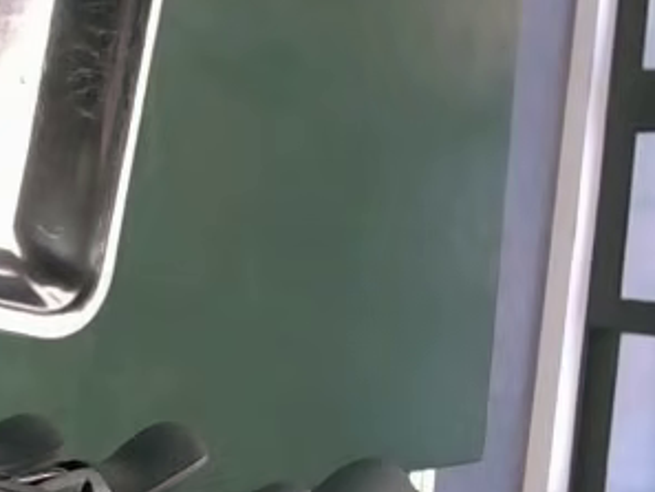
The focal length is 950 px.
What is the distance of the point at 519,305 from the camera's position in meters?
2.828

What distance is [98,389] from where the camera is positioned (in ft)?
1.255

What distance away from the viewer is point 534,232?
2.844 m

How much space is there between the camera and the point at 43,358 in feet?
1.170

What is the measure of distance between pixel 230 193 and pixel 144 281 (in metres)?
0.068

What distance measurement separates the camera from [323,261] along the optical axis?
513 mm

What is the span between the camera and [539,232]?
286.4 centimetres

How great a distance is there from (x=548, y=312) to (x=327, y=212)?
245.2 cm

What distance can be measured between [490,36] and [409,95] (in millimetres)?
107

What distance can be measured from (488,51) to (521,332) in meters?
2.254

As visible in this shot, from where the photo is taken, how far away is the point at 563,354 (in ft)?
9.416

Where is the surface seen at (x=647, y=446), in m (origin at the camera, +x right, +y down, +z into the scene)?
(0.924, 0.596, 3.042)

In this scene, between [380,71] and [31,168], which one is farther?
[380,71]

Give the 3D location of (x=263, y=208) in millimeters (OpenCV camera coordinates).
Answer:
(-33, -18, 468)

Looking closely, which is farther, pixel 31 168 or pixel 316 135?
pixel 316 135

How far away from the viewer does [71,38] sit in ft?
0.818

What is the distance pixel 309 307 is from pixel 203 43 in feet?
0.517

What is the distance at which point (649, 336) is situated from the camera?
3.069m

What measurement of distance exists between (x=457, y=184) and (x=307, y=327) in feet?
0.561

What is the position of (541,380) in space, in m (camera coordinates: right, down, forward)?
(0.589, 0.384, 2.870)
